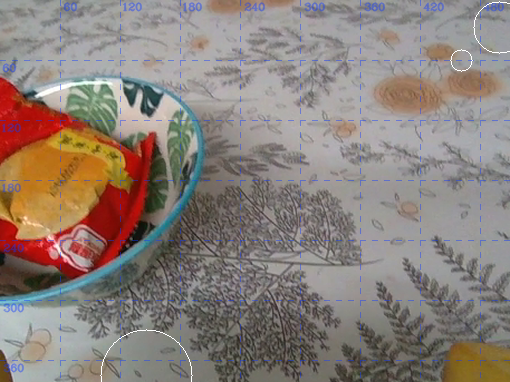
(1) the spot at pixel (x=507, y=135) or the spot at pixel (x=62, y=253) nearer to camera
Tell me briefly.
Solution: The closer one is the spot at pixel (x=62, y=253).
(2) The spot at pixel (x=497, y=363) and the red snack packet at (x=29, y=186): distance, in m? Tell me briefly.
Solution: About 0.168 m apart.
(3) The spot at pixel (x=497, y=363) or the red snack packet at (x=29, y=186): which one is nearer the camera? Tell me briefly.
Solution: The spot at pixel (x=497, y=363) is nearer.
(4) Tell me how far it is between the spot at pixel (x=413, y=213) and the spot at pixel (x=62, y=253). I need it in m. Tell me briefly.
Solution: They're about 0.160 m apart.
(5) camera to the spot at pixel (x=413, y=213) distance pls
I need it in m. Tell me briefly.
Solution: Maybe 0.215 m.
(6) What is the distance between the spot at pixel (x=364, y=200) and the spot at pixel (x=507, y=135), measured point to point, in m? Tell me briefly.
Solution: About 0.096 m.
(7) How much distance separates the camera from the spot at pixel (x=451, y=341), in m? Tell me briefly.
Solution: The spot at pixel (x=451, y=341) sits about 0.173 m away.
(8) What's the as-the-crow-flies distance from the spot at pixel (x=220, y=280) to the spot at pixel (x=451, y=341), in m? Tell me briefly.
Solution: roughly 0.096 m
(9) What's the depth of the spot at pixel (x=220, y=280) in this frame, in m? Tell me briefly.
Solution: Somewhere near 0.193 m.
